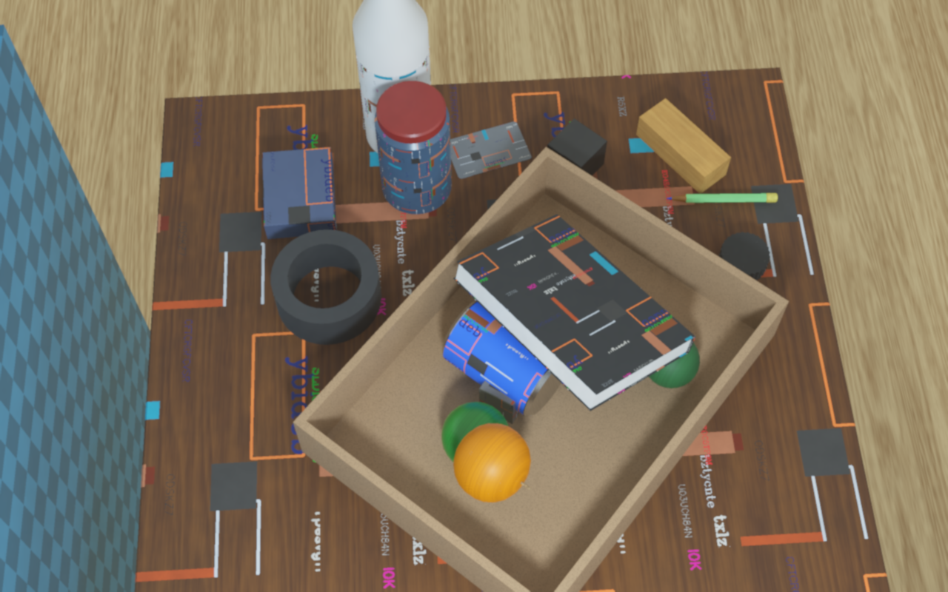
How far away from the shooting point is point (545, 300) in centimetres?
130.1

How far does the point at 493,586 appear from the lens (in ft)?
4.035

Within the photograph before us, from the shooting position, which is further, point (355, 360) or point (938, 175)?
point (938, 175)

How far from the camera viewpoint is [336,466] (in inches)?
50.71

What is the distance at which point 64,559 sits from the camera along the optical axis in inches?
61.01

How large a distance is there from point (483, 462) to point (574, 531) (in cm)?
14.7

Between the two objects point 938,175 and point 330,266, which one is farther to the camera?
point 938,175

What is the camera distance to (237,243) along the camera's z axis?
4.765ft

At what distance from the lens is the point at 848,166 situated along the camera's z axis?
242.4cm

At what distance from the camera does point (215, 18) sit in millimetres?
2592

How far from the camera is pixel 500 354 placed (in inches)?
51.39

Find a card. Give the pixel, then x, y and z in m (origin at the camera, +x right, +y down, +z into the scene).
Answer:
[488, 150], at (0.016, -0.163, 1.508)

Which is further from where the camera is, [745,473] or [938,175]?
[938,175]

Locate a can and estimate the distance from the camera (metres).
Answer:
(498, 360), 1.306 metres

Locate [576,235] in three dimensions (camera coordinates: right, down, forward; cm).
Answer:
(10.5, -6.2, 137.4)

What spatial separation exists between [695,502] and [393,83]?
520mm

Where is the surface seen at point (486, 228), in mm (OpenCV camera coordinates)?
(13, -70, 1385)

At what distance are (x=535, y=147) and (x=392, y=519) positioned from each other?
46.2cm

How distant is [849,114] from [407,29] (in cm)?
137.8
